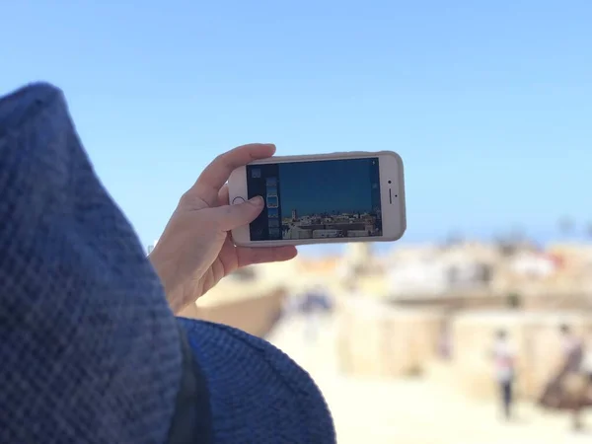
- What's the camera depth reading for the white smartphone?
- 83.2 centimeters
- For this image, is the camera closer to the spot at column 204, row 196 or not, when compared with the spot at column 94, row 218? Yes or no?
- no
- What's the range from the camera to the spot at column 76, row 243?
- 47.3 centimeters
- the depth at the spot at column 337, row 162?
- 84.2 centimeters
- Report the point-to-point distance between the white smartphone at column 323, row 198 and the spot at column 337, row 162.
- 3.4 centimeters
